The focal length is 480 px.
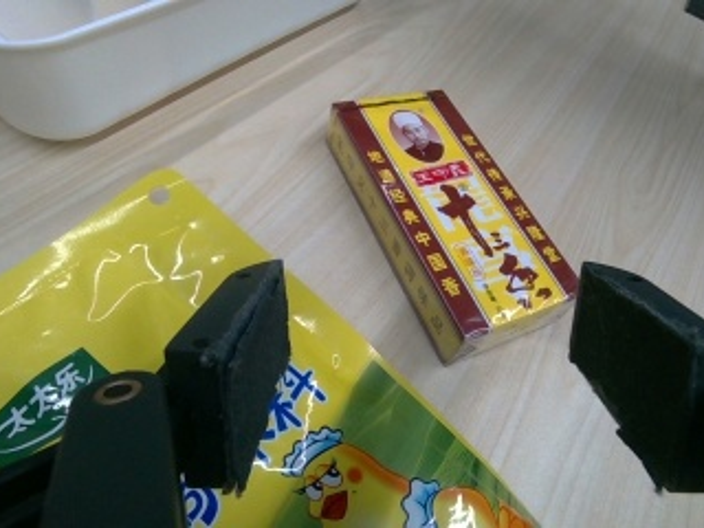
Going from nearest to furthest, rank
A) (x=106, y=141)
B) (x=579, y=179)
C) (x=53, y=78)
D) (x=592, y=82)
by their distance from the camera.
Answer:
(x=53, y=78), (x=106, y=141), (x=579, y=179), (x=592, y=82)

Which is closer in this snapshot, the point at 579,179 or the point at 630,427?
the point at 630,427

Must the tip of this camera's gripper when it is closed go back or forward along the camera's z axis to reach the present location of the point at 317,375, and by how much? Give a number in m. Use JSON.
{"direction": "forward", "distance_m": 0.036}

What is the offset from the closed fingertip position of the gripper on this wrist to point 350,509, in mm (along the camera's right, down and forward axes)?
(-19, 57, 13)

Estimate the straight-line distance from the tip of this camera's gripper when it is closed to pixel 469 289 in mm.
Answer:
61

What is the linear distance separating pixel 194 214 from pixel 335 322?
63 millimetres

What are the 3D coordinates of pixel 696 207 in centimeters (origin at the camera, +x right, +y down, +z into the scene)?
(19.4, -3.2, 25.2)

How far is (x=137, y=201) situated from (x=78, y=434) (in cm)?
12.7

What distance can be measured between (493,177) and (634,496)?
13.3 cm

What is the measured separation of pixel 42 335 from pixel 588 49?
1.173 ft

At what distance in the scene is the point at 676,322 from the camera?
0.229 feet

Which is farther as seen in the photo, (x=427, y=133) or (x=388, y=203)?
(x=427, y=133)

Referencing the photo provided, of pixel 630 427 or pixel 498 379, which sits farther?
pixel 498 379

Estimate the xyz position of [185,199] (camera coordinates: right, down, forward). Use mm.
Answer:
(-58, -23, 174)

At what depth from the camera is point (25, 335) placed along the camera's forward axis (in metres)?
0.147

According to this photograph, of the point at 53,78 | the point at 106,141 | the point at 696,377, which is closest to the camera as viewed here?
the point at 696,377

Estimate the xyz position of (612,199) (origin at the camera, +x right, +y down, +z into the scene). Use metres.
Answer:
(0.139, -0.035, 0.244)

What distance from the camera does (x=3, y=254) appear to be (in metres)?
0.175

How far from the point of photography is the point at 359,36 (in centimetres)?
28.3

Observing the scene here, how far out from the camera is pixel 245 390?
0.075 m

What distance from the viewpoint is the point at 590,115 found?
11.08 inches

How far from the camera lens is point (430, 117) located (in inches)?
8.55

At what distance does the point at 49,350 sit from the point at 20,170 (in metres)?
0.089

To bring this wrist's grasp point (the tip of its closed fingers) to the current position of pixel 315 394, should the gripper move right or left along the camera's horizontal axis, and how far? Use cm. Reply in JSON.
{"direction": "left", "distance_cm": 2.9}

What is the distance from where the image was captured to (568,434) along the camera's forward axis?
17.0 cm

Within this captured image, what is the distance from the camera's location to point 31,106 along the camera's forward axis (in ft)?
0.587

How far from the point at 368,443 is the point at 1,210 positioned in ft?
0.517
